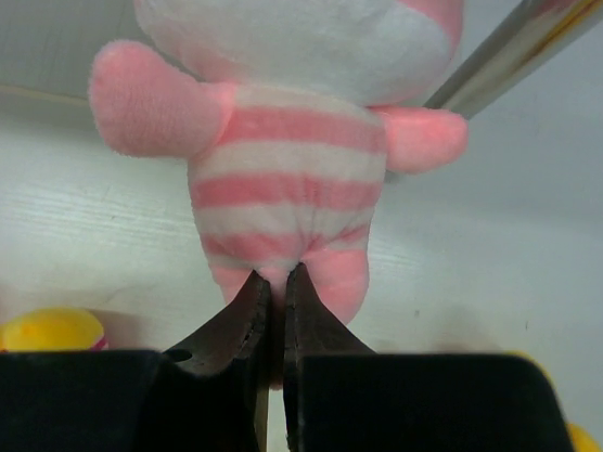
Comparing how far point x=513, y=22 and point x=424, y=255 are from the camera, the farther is point x=424, y=255.
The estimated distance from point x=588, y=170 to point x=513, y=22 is 26.1 cm.
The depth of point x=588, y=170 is 36.5 cm.
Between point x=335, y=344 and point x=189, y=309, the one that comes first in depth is point x=335, y=344.
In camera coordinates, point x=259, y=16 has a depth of 11.6 cm.
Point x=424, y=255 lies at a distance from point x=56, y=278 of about 28.5 cm.
